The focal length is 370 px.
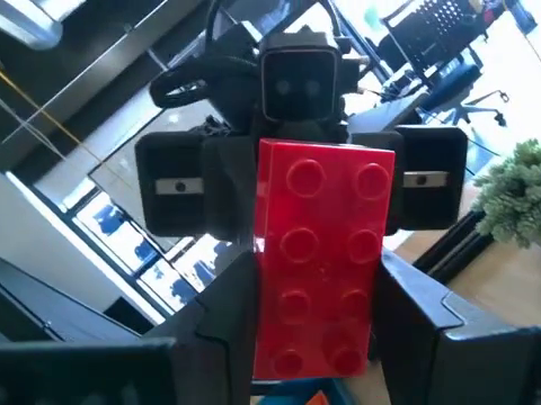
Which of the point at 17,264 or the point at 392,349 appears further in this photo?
the point at 17,264

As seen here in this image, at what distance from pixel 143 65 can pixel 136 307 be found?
2148 millimetres

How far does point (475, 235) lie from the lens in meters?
0.577

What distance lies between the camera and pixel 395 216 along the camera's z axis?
0.207 metres

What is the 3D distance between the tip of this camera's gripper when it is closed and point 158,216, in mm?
125

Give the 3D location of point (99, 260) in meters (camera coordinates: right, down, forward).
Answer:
(-1.539, 0.524, 3.306)

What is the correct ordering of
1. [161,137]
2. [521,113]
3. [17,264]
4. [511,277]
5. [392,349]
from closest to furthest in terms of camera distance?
[392,349] → [161,137] → [511,277] → [521,113] → [17,264]

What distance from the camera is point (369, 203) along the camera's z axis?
9.1cm

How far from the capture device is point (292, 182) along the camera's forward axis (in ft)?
0.287

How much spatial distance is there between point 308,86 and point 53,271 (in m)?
3.559

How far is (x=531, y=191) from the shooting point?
0.403 meters

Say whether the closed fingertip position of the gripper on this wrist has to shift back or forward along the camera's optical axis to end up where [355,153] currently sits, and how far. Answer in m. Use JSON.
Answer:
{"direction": "back", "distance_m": 0.021}

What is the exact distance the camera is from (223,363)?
0.060m

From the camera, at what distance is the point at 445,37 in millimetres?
2030

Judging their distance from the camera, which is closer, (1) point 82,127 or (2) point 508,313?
(2) point 508,313

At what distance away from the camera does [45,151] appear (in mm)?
3162

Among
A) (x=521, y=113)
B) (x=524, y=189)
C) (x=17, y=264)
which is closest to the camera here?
(x=524, y=189)

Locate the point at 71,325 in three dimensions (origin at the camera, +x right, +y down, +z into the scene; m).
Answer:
(-1.507, 0.936, 2.770)

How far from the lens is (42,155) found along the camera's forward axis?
316.1 cm

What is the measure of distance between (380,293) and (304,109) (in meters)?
0.150

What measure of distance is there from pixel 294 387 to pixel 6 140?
11.531 ft

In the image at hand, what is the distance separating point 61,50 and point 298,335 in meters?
3.729

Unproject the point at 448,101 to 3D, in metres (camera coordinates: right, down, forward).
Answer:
(1.443, -0.819, 2.939)

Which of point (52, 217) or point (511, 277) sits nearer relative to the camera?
point (511, 277)

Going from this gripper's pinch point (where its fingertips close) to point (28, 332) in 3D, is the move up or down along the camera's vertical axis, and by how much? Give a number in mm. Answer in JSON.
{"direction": "down", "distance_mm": 155}

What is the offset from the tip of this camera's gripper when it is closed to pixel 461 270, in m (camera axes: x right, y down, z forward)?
(0.283, 0.087, 0.449)

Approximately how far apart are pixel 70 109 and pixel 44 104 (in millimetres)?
217
